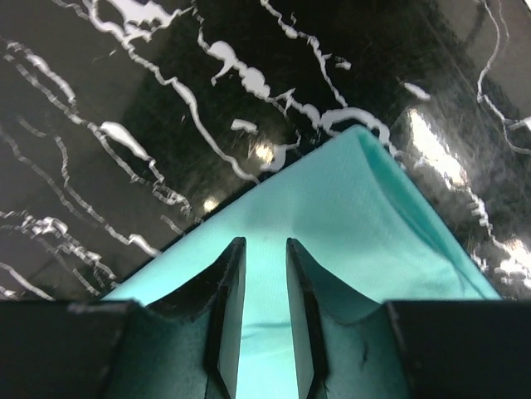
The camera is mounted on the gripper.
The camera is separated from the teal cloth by 14.6 cm.
